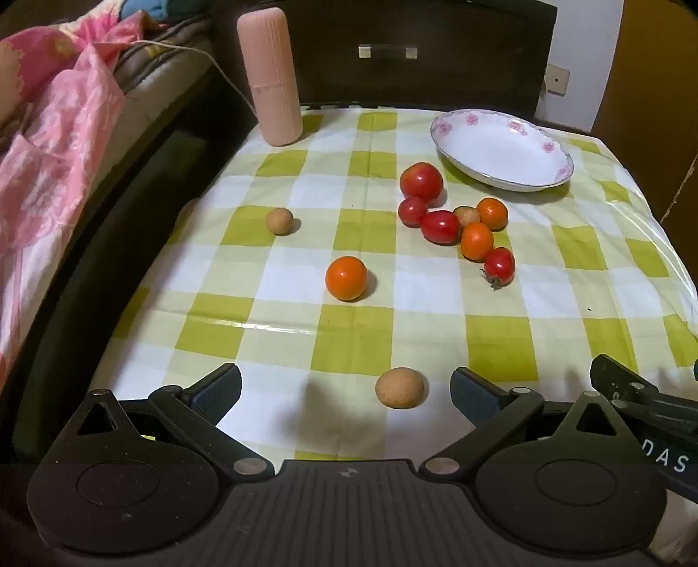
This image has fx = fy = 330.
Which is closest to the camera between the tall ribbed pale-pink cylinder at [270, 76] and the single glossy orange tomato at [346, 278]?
The single glossy orange tomato
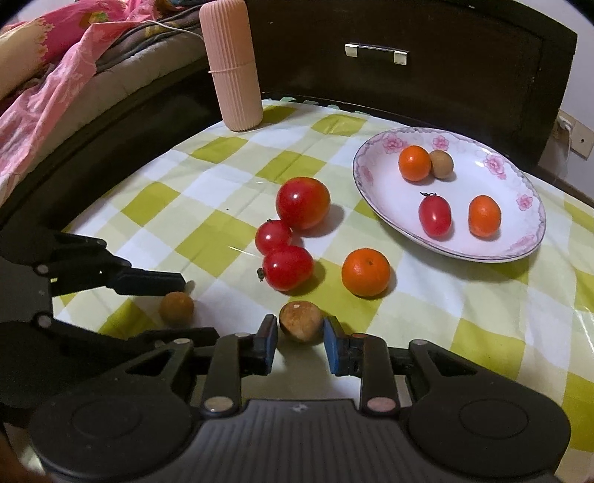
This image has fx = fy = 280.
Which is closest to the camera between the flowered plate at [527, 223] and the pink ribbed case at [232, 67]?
The flowered plate
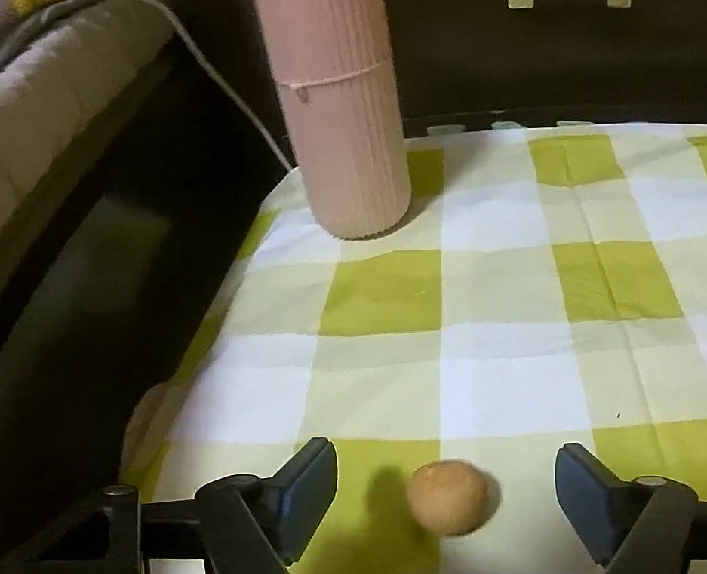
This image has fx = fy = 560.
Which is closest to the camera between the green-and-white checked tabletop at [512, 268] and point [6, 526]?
Point [6, 526]
